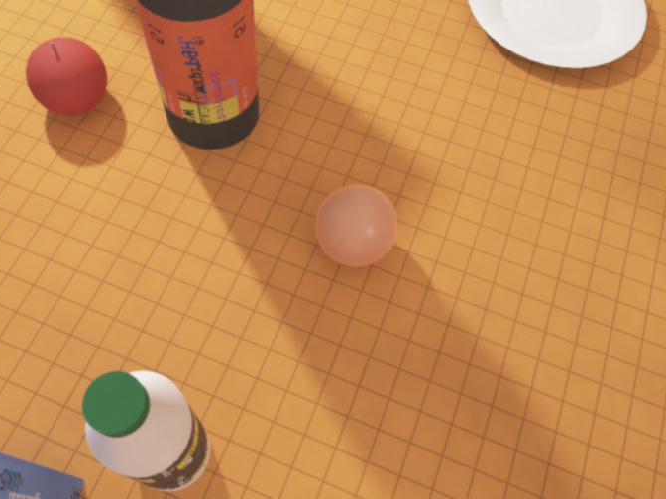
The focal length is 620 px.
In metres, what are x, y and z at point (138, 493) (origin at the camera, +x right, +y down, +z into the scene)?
(-0.140, 0.175, 0.436)

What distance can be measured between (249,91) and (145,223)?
0.145 metres

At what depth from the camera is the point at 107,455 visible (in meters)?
0.320

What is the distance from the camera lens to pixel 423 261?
0.533 m

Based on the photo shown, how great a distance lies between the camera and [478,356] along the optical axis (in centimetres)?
50.0

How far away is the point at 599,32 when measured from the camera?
65.6 cm

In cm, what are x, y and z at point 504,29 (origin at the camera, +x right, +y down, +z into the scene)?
(17.6, -22.6, 64.2)

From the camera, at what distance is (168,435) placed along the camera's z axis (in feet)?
1.075

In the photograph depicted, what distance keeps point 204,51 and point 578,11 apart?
42.8cm

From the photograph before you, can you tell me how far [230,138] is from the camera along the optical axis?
558 mm

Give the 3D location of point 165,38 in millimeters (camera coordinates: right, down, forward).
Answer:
(-123, -154, 445)

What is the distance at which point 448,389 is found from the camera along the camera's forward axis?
1.596ft

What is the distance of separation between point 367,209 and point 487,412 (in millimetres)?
181

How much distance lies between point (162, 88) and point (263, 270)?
6.91 inches

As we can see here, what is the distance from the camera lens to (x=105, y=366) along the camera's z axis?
473 millimetres

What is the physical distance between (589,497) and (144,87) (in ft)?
1.700

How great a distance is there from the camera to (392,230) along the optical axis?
48.8 centimetres

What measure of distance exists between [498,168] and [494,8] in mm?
194
